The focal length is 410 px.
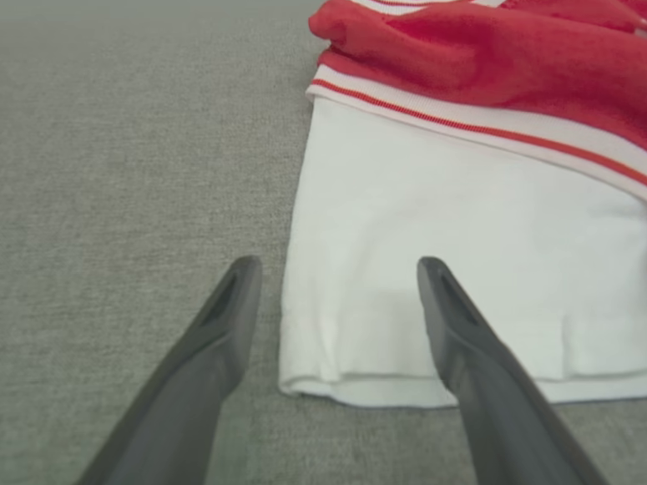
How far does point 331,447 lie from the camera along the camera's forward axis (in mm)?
95

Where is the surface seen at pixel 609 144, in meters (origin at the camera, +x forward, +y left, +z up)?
(0.132, -0.098, 0.033)

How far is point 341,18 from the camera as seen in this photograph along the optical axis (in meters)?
0.17

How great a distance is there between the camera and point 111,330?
116 millimetres

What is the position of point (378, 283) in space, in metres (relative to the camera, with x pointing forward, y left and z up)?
(0.120, -0.016, -0.012)

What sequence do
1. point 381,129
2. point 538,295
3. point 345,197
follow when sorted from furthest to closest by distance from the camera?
point 381,129, point 345,197, point 538,295

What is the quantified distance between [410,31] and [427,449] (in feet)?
0.49

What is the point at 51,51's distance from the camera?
0.24 meters

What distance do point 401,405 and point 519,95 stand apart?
4.70 inches

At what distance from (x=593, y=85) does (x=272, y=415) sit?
0.474ft

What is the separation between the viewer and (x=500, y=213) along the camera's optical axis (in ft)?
0.44

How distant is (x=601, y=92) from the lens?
13.0 centimetres

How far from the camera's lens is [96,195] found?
0.15m

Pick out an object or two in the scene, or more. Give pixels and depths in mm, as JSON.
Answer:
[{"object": "white sleeve", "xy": [487, 253], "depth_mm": 124}]

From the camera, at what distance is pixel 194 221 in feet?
0.46

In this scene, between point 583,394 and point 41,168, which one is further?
point 41,168

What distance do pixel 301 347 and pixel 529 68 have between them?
123mm

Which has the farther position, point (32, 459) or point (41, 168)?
point (41, 168)
